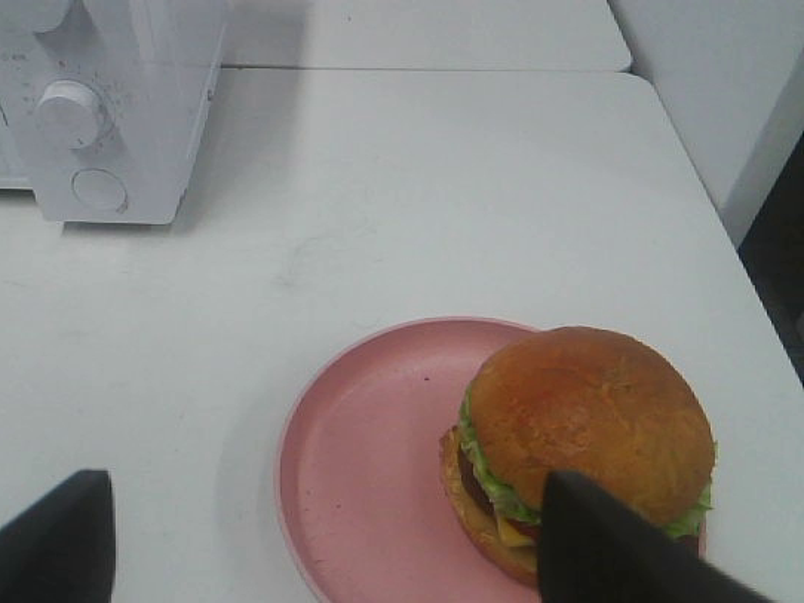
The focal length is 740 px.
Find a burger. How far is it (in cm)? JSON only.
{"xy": [585, 400], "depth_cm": 31.2}
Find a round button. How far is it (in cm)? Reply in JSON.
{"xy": [100, 189], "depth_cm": 50.3}
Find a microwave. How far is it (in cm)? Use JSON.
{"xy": [73, 103], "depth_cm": 43.8}
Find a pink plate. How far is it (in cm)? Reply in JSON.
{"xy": [383, 553], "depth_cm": 37.2}
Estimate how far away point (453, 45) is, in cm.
72.7
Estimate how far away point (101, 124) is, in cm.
45.6
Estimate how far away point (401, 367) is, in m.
0.446
